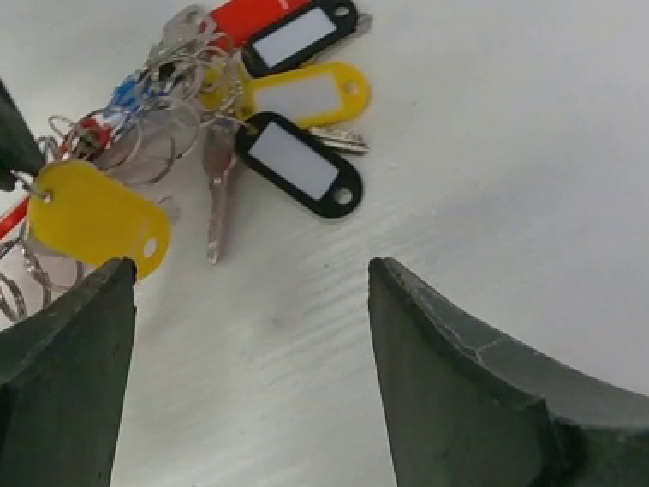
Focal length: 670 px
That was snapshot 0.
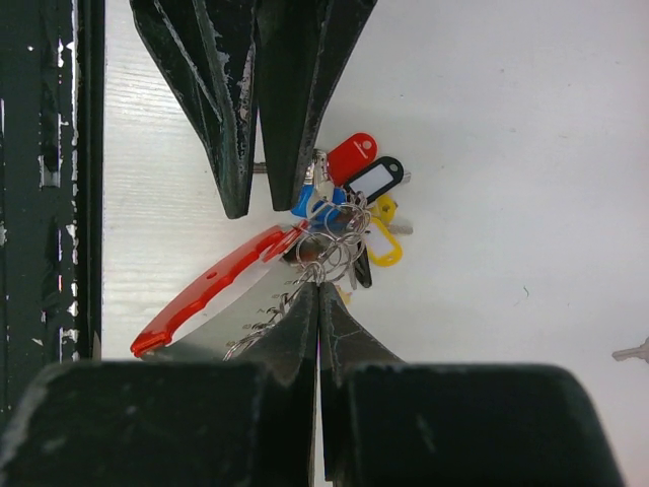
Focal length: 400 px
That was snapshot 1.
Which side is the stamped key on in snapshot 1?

right

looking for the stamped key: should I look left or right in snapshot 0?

left

